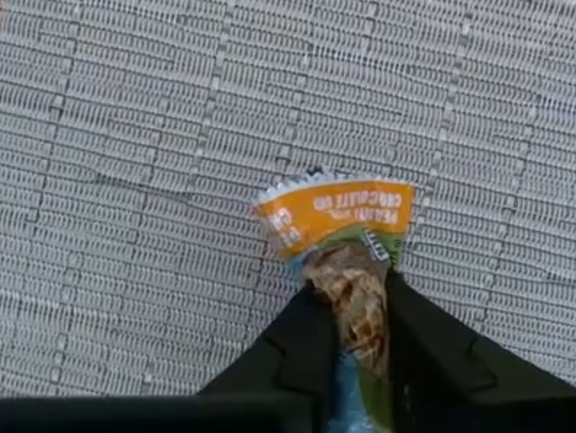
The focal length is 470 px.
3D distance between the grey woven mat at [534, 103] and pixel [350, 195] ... 56 millimeters
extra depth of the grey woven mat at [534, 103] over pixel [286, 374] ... 53 millimeters
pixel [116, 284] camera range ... 128 millimeters
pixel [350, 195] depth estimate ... 103 millimeters
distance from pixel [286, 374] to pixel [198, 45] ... 90 millimeters
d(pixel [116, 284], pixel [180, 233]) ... 22 millimeters
